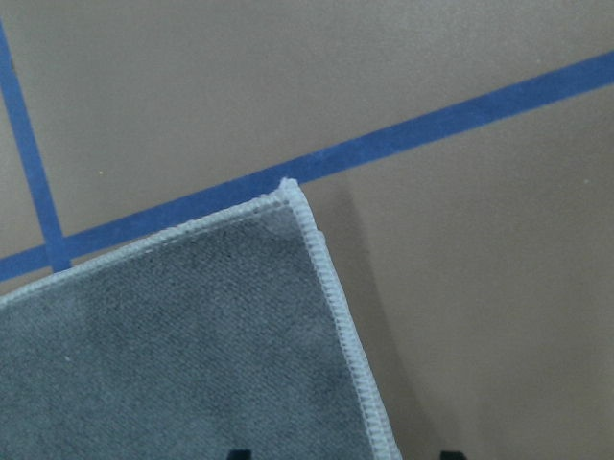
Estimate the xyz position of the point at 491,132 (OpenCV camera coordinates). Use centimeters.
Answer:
(6.4, -3.3, 15.4)

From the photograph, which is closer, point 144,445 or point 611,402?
point 611,402

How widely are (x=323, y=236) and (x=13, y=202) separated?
14.3 cm

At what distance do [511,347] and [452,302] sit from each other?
0.99 inches

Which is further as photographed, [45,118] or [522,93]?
[45,118]

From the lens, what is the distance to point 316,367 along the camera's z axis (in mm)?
168

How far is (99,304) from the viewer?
18.8cm

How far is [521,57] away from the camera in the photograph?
0.496 ft

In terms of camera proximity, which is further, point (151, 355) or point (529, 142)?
point (151, 355)

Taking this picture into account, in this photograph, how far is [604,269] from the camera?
14.8 cm

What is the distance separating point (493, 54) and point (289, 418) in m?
0.153

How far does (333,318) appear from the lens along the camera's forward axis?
0.165 metres

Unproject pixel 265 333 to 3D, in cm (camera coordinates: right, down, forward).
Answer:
(-1.6, 4.1, 17.1)

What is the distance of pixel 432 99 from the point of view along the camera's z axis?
0.158 meters

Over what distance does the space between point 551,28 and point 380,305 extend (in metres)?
0.112

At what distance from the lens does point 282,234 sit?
16.8 cm

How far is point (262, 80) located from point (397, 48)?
0.052 meters

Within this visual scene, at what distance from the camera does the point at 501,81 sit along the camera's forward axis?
153 millimetres

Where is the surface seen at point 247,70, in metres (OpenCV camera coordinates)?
(-0.023, -0.062, 0.173)

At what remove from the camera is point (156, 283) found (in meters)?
0.181

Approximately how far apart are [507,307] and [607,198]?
49 mm
